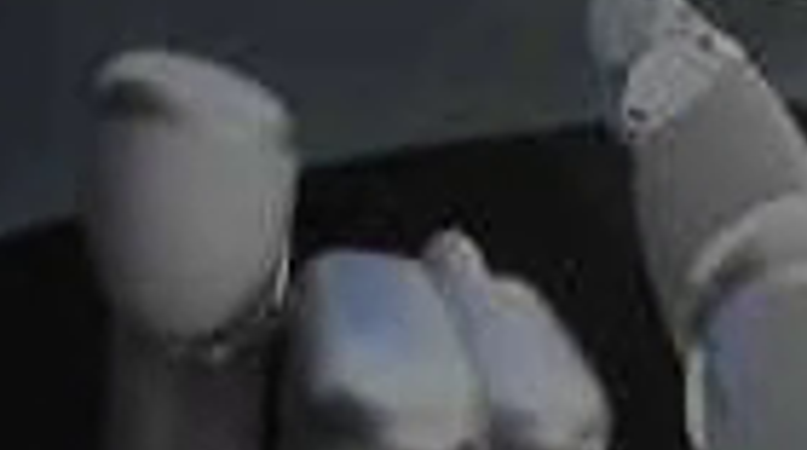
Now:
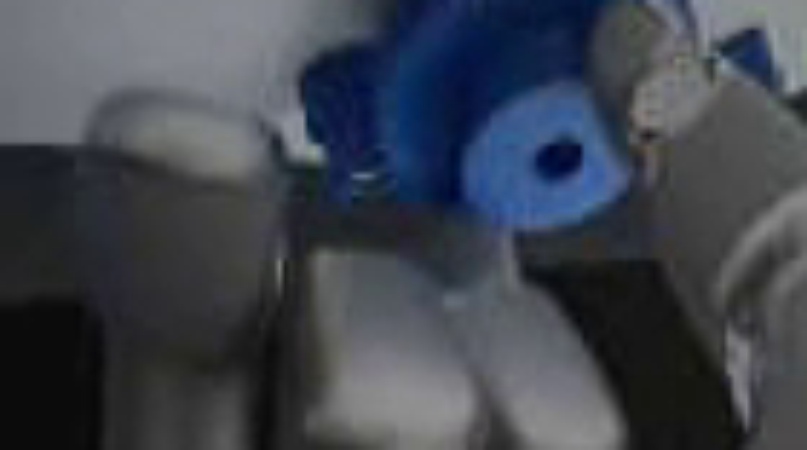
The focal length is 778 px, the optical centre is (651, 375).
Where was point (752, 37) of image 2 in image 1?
out of view
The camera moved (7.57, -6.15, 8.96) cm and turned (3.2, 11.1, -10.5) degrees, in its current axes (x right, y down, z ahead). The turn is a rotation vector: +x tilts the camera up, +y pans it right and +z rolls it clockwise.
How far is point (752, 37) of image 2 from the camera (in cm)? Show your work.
In image 1: out of view, so can't triangulate
Depth: about 19.5 cm
